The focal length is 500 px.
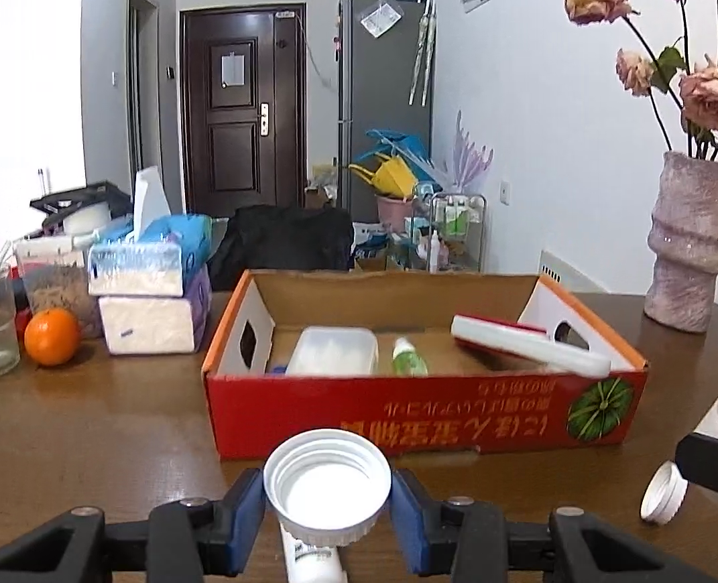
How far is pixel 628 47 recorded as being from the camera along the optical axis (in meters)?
1.051

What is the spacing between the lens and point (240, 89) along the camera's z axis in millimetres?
4385

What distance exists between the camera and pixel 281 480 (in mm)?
139

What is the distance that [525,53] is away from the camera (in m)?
1.657

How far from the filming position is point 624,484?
1.030 ft

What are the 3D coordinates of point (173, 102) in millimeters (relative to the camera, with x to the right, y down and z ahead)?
(-1655, -1782, 4174)

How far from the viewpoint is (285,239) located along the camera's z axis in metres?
1.811

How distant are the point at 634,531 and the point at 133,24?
4050 mm

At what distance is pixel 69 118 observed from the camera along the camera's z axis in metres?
2.288

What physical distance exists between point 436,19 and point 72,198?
283.9cm

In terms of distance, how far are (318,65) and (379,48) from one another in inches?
68.09

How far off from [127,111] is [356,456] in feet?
11.782

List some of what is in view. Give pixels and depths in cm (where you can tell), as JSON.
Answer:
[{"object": "red cardboard box", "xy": [420, 410], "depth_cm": 32.9}, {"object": "small white cap", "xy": [662, 492], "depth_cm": 26.4}, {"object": "small green bottle", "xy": [407, 358], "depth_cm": 42.8}, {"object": "large white screw cap", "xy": [327, 488], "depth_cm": 14.1}, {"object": "clear plastic container", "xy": [336, 350]}, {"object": "white tube", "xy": [316, 577], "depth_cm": 21.3}]

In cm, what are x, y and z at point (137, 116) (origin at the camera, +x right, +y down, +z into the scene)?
(-166.4, -139.1, 343.1)

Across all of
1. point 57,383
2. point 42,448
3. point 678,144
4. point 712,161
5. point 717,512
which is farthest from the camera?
point 678,144

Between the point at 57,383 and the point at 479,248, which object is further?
the point at 479,248

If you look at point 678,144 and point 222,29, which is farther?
point 222,29

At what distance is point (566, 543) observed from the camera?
77 millimetres
